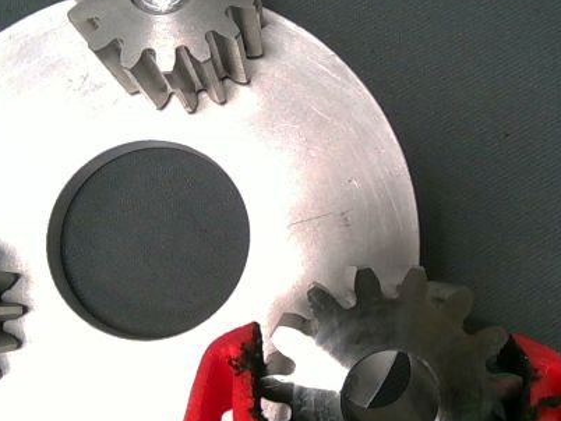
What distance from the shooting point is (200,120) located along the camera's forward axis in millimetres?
142

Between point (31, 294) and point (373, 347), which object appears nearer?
point (373, 347)

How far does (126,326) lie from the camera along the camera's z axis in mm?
141

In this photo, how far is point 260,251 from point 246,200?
14 mm

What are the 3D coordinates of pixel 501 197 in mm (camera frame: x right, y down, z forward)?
(61, -4, 144)

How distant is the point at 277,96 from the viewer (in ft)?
0.466

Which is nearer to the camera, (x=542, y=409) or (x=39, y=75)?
(x=542, y=409)

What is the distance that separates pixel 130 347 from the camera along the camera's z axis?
135 mm

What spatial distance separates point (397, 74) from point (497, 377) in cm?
9.4

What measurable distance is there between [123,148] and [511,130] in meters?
0.105

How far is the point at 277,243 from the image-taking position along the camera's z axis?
5.41 inches

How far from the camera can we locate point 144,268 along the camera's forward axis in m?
0.144

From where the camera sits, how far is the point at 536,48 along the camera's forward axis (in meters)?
0.150

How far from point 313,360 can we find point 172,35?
2.92 inches

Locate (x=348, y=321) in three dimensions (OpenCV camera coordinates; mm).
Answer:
(11, 17, 84)

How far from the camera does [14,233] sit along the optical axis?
0.139m

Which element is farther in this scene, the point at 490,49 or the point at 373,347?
the point at 490,49

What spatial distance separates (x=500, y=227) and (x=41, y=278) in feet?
0.389

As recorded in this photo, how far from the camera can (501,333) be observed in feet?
0.271

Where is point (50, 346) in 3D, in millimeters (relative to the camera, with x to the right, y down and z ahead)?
(-55, 33, 135)

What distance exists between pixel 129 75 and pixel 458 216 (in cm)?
8.9
